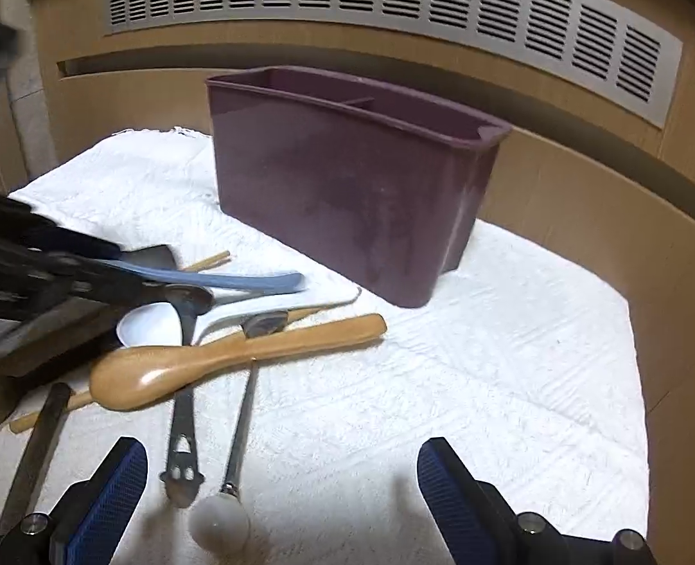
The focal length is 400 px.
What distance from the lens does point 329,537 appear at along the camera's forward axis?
125mm

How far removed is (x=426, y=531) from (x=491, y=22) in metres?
0.319

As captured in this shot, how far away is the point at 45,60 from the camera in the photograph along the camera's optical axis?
0.414 m

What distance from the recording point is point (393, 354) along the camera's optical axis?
20.1 centimetres

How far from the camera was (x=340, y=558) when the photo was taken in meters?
0.119

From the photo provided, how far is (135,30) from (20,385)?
414mm

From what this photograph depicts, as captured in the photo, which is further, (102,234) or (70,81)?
(70,81)

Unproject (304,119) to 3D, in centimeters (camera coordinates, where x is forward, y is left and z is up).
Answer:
(20.1, 2.1, 8.9)

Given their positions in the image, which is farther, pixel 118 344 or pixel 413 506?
pixel 118 344

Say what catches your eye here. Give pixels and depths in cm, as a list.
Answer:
- vented wooden cabinet (381, 6): 26.0 cm
- towel (446, 398): 18.3 cm
- white spoon (147, 328): 17.7 cm
- slotted metal handle (182, 463): 13.8 cm
- chopstick (208, 261): 23.8 cm
- wooden spoon (182, 366): 16.3 cm

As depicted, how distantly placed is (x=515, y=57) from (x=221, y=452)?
0.316 m

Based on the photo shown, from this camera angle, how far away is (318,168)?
8.41 inches

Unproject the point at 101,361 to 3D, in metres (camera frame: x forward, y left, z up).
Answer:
(0.153, 0.111, -0.034)

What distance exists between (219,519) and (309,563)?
38 millimetres

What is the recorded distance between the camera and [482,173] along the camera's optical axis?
20.2 centimetres

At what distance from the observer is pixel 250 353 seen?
0.581ft

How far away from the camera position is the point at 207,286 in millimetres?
202
